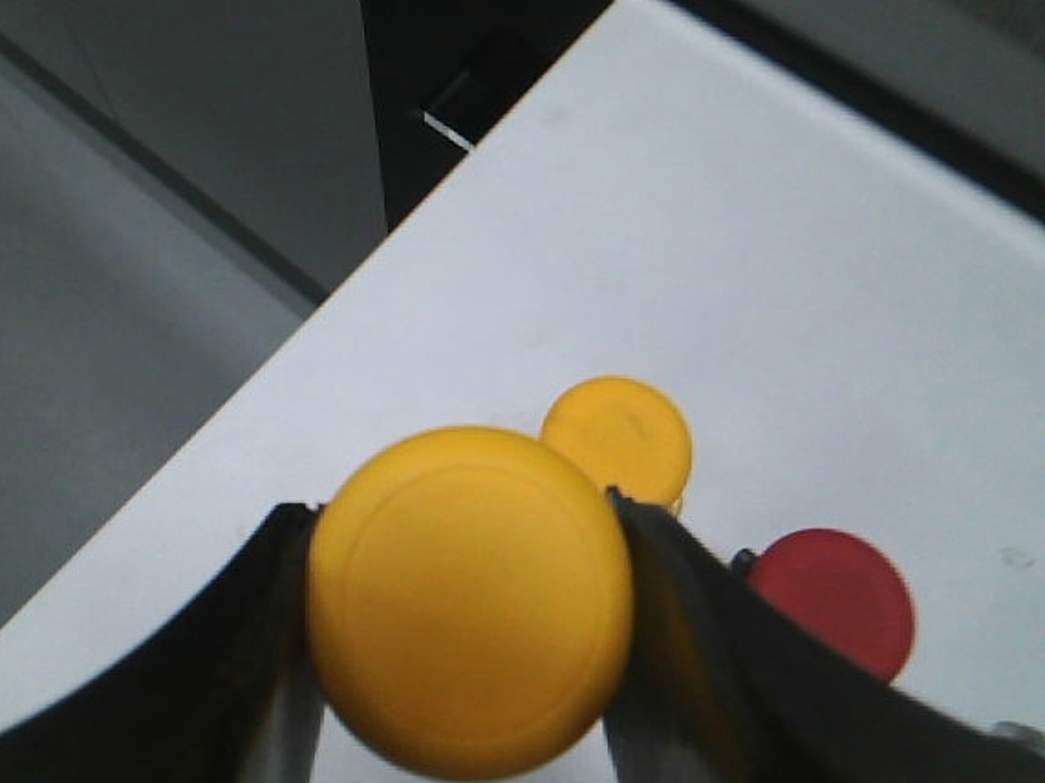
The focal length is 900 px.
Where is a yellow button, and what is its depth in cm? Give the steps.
Location: (473, 626)
Edges: (470, 427), (470, 782)
Size in pixels = 782 − 427 = 355 px
True size ≈ 4.0 cm
Depth = focal length × true size ÷ size in pixels = 900 × 4.0 ÷ 355 = 10.1 cm
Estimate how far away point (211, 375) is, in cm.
113.9
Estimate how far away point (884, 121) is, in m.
0.360
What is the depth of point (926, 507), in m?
0.294
